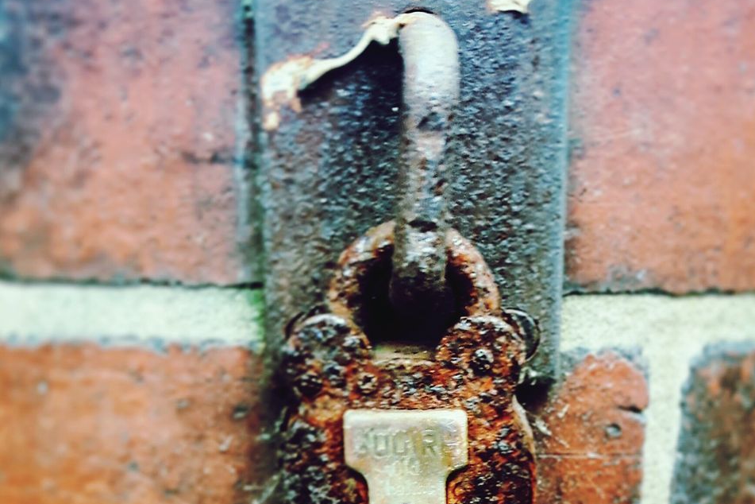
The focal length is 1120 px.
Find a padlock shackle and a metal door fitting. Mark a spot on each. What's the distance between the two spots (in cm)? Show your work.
Padlock shackle: at (381, 253), depth ≈ 17.6 cm
Metal door fitting: at (363, 101), depth ≈ 18.4 cm
Difference in the image plane ≈ 2.6 cm
Depth difference = 18.4 - 17.6 = 0.8 cm
Total distance = √(difference in the image plane² + depth difference²) = √(2.6² + 0.8²) = 2.7 cm
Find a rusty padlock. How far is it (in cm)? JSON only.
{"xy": [409, 433], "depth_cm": 17.5}
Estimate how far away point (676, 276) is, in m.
0.199
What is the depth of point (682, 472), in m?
0.203
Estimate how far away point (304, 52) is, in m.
0.183
